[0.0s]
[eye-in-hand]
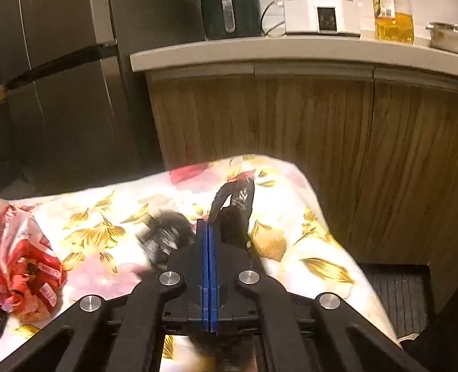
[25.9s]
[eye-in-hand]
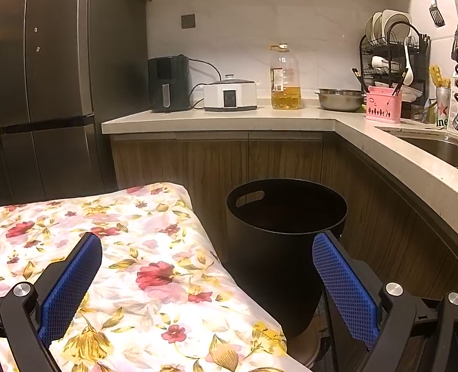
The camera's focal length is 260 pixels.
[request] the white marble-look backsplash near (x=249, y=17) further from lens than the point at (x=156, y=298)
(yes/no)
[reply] yes
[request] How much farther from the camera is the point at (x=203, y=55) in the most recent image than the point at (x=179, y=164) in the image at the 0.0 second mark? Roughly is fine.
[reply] 570 mm
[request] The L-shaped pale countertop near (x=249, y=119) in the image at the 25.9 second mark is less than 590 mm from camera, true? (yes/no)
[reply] no
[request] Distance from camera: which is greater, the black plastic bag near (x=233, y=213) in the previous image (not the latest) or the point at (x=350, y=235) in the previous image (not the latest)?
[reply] the point at (x=350, y=235) in the previous image (not the latest)
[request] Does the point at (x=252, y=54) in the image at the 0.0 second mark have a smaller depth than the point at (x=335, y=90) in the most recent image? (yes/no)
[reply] yes
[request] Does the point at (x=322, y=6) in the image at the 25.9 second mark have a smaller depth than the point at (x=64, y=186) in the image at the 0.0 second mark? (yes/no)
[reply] no
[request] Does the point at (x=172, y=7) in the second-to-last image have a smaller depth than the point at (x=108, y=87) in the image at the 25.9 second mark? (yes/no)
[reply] yes
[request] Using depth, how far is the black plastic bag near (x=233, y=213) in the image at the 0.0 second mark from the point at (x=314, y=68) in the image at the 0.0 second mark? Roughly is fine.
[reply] 512 mm
